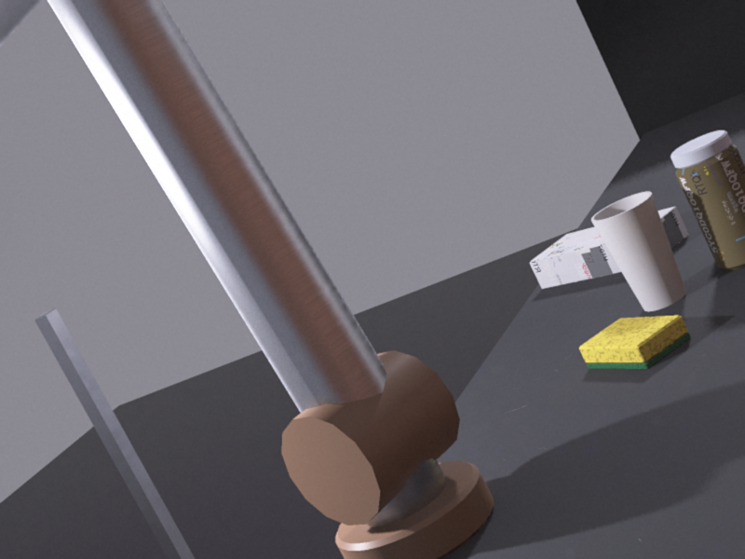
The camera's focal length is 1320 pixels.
<question>From where this photo was taken, how far away is the sponge near (x=635, y=342)? I need it in meters. Tell me briefly.</question>
<answer>Estimated at 1.22 m.</answer>
<question>Compare the cup near (x=642, y=250) with point (x=142, y=32): which one is closer to the camera? Answer in a sentence.</question>
<answer>The nearer one is point (x=142, y=32).</answer>
<question>From this vantage point, how far off is point (x=144, y=507)? I need it in meters. Tell me briefly.</question>
<answer>About 3.51 m from the camera.</answer>
<question>whats closer to the camera point (x=329, y=531) or point (x=630, y=291)
Answer in a sentence.</question>
<answer>Point (x=630, y=291) sits closer.</answer>
